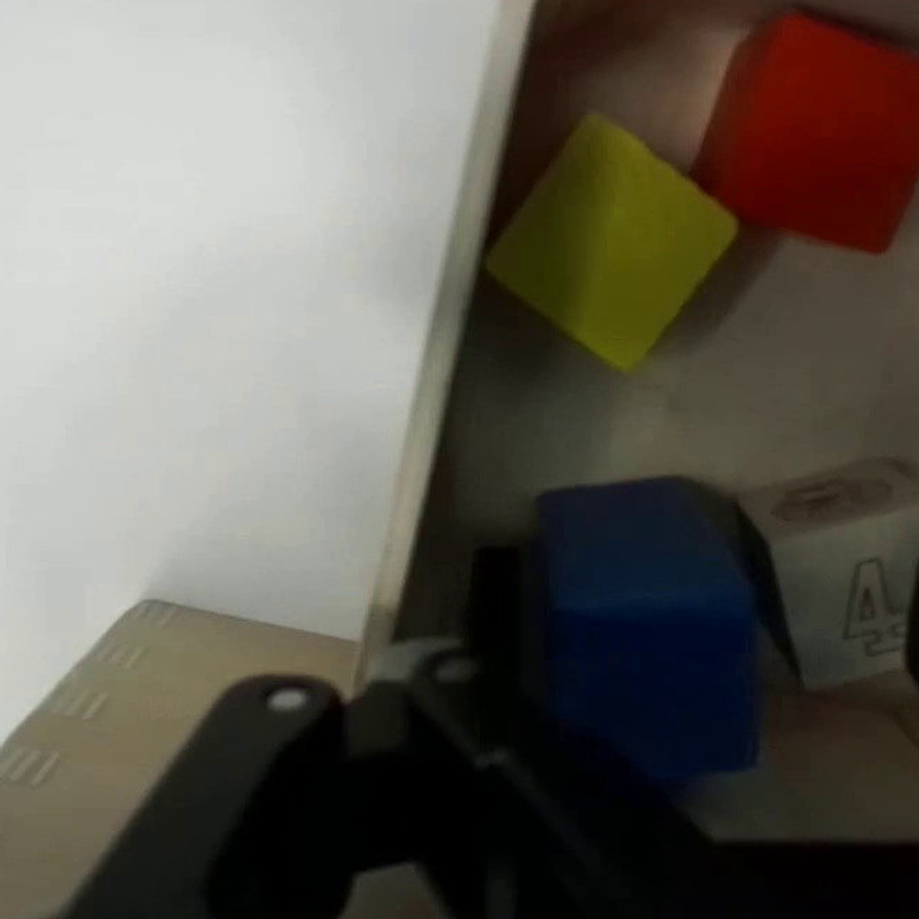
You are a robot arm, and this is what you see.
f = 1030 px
**the yellow block located at (616, 244) how wide
In meters, please. A rough figure will do. Answer in JSON.**
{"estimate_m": 0.03}

**How far is the blue block located at (652, 638) located from the red block located at (848, 136), in meters? A rough figure will do. Answer in JSON.**
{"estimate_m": 0.08}

